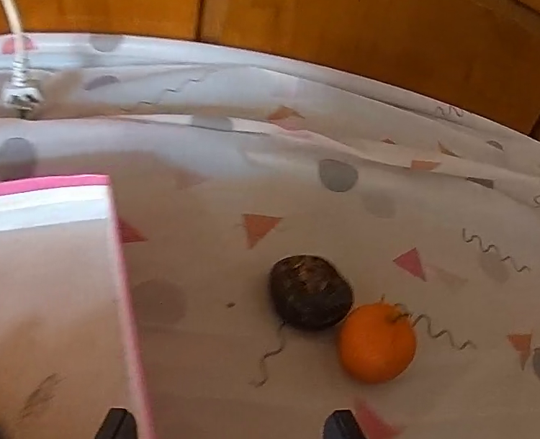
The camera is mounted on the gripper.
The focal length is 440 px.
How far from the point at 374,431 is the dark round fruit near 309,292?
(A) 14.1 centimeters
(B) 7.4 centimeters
(B)
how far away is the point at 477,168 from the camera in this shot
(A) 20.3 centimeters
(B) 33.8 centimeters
(B)
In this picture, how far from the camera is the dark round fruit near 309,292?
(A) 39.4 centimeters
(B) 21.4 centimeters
(B)
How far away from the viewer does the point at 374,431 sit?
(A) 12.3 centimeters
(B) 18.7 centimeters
(B)
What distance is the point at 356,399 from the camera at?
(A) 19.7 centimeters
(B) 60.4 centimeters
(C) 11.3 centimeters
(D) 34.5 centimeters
(A)
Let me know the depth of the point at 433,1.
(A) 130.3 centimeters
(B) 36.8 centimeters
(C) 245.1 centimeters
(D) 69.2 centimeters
(B)
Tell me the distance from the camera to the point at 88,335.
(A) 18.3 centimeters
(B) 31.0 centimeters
(A)
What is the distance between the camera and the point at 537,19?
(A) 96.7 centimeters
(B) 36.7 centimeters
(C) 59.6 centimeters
(B)
